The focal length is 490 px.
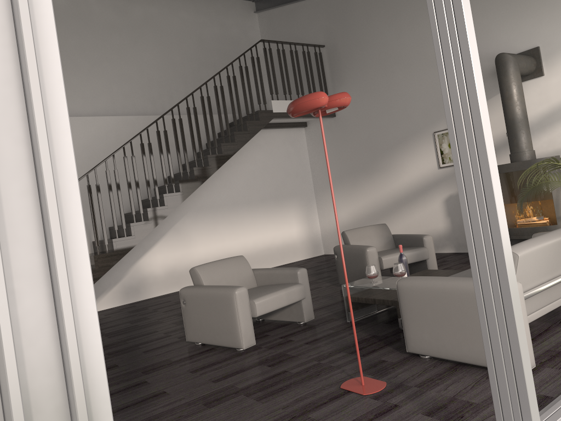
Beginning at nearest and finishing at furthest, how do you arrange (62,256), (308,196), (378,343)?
1. (62,256)
2. (378,343)
3. (308,196)

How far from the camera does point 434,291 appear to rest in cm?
310

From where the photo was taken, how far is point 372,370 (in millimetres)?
3204

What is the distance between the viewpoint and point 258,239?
9.23 metres

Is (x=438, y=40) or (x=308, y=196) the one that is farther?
(x=308, y=196)

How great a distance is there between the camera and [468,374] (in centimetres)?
289

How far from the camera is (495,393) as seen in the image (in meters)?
1.93

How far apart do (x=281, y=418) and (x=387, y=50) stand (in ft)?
22.6

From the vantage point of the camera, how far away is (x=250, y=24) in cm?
1093

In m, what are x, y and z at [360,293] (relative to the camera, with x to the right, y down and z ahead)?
(0.74, 0.94, 4.50)

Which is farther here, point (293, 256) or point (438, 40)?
point (293, 256)

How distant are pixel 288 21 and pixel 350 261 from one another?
6275 millimetres

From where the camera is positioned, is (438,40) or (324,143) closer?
(438,40)

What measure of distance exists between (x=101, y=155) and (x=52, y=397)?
23.8 feet

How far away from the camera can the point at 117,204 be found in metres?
7.73

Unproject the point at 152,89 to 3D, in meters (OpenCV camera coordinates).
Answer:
(-2.47, -1.98, 9.38)

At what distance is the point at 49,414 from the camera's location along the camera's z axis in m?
0.89

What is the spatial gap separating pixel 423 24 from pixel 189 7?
4936mm

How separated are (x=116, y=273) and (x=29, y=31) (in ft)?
23.6

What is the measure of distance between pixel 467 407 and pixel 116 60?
844 cm

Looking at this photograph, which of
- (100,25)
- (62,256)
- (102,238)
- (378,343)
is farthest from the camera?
(100,25)

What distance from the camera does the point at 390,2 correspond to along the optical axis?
8.08 metres

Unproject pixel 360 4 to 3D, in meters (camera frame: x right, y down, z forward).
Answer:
(1.42, -3.32, 8.62)
